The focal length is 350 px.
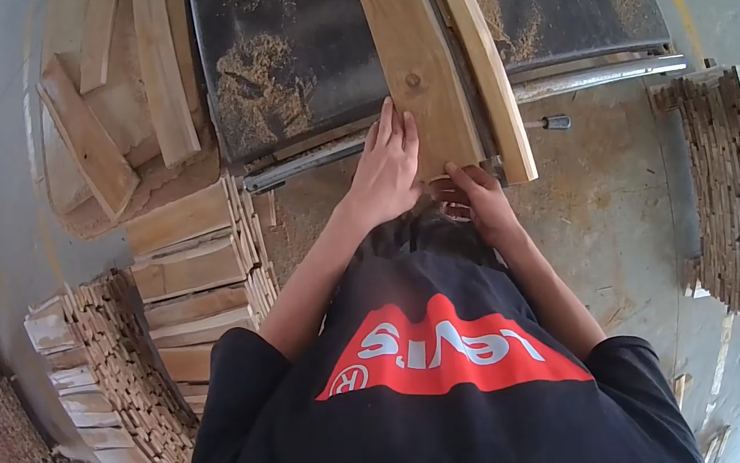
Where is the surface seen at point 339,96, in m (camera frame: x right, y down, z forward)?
(-0.051, -0.211, 0.525)

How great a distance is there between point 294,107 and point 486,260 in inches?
14.83

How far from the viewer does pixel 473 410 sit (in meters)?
0.192

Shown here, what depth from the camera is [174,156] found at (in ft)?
1.805

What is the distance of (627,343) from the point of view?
1.042ft

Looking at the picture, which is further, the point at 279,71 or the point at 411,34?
the point at 279,71

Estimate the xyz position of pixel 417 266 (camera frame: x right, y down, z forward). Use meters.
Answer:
(0.051, 0.038, 0.378)

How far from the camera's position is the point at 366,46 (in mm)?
497

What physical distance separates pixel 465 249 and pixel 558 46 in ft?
1.238

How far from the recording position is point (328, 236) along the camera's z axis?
0.446 m

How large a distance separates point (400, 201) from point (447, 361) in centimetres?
25.2

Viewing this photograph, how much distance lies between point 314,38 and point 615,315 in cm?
166.2

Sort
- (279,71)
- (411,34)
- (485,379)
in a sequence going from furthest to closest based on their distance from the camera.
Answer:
(279,71), (411,34), (485,379)

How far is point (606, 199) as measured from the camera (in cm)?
127.6

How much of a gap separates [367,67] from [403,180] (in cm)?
20.4

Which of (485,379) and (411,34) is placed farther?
(411,34)

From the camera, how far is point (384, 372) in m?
0.232

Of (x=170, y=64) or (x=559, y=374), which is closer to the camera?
(x=559, y=374)

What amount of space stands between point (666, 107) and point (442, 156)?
138.2 cm

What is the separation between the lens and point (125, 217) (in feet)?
2.077

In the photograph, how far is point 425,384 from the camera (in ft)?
0.724

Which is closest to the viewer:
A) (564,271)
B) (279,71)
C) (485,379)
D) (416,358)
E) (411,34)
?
(485,379)

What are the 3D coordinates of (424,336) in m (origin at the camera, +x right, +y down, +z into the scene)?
(0.045, 0.089, 0.288)
